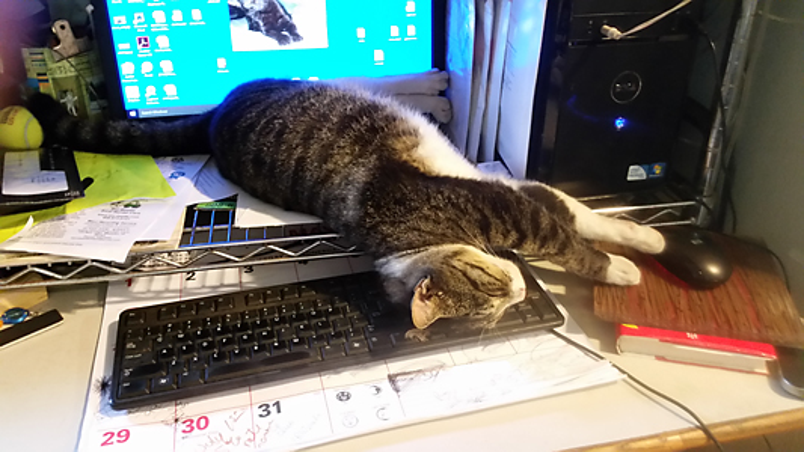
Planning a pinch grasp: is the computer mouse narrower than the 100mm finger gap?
yes

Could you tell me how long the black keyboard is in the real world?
419mm

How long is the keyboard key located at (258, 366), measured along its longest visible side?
98mm

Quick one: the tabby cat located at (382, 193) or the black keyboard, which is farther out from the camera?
the tabby cat

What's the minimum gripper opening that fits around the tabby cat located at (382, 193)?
162mm

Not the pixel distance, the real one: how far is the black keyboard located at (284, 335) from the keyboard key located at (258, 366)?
45mm

